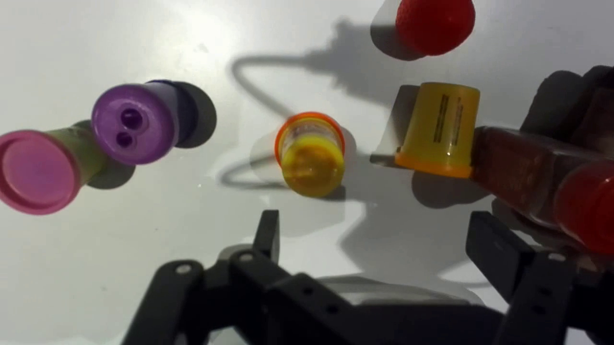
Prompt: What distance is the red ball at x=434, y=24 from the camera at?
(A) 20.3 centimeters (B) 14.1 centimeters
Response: (A) 20.3 centimeters

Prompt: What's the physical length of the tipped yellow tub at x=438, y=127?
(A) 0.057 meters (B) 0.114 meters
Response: (A) 0.057 meters

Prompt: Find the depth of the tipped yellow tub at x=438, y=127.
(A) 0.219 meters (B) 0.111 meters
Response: (A) 0.219 meters

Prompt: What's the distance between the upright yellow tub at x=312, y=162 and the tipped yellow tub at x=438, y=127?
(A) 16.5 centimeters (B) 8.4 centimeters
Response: (B) 8.4 centimeters

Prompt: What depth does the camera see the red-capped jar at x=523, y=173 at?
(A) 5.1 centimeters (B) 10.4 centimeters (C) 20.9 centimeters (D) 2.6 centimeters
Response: (C) 20.9 centimeters

